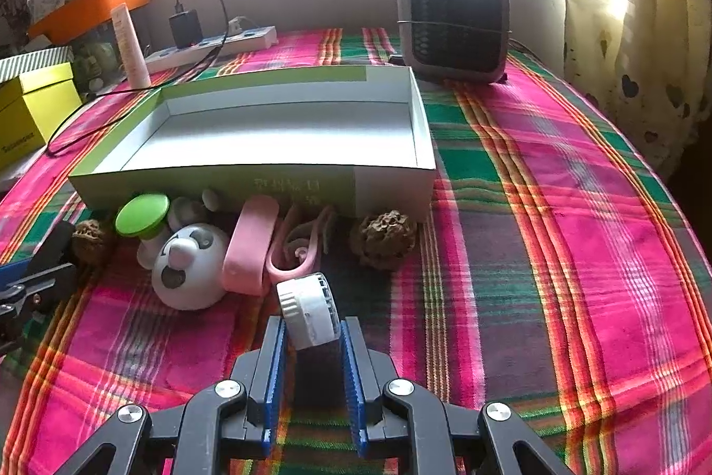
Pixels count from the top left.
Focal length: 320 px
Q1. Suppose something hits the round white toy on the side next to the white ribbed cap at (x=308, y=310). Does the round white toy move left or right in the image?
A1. Left.

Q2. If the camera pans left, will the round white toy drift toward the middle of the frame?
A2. Yes.

